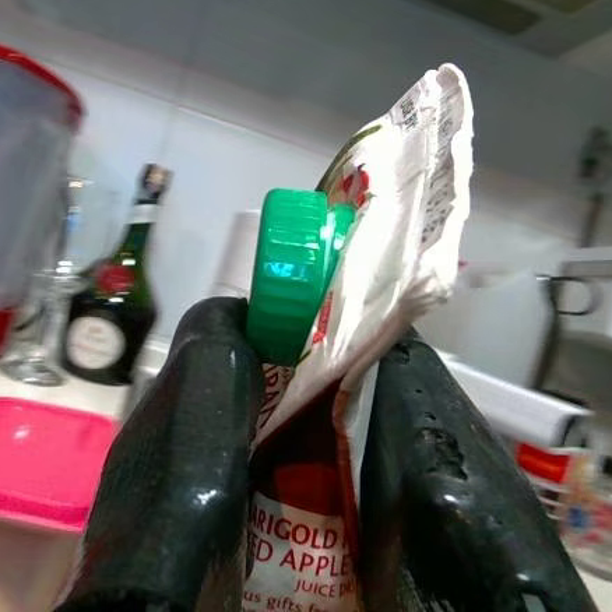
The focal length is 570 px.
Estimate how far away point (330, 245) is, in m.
0.078
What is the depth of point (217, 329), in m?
0.078
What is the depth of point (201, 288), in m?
0.670
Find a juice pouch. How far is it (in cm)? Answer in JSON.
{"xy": [403, 171], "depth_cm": 7.9}
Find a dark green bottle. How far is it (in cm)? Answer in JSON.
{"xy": [113, 312], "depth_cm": 55.2}
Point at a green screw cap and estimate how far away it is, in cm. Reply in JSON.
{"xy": [299, 234], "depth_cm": 7.9}
